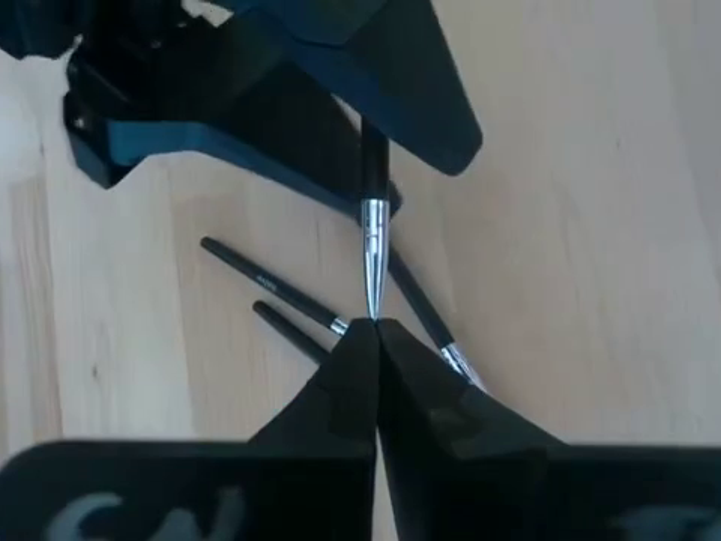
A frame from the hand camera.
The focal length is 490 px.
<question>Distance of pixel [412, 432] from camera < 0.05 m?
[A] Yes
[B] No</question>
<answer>B</answer>
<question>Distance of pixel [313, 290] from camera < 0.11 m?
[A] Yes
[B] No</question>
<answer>B</answer>
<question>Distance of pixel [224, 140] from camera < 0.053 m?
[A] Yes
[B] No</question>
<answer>B</answer>
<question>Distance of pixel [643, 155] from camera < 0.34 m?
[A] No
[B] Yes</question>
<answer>B</answer>
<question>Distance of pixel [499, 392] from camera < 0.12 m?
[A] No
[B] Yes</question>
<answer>A</answer>
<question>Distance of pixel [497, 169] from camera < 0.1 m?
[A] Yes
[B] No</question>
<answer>B</answer>
